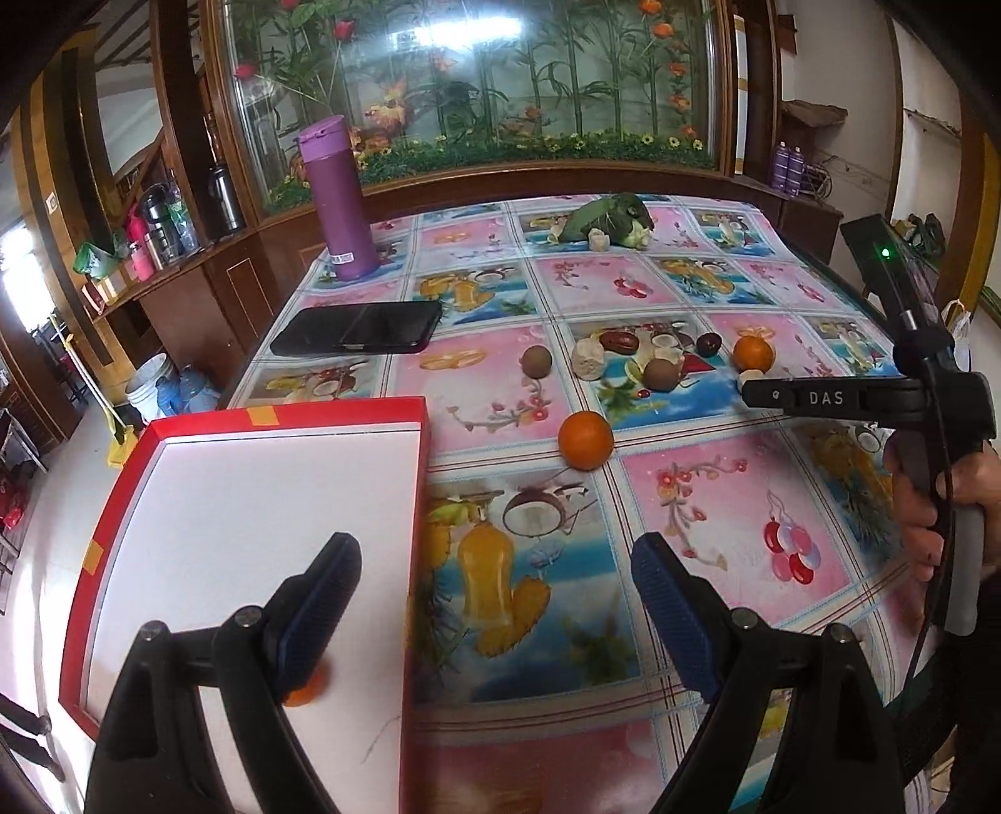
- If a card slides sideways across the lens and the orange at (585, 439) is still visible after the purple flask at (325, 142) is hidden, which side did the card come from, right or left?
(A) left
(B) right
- A
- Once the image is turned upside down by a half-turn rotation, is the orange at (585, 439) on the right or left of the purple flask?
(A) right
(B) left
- B
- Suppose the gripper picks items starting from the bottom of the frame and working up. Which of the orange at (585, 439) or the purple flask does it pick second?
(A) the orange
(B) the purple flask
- B
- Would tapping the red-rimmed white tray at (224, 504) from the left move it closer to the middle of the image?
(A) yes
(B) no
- A
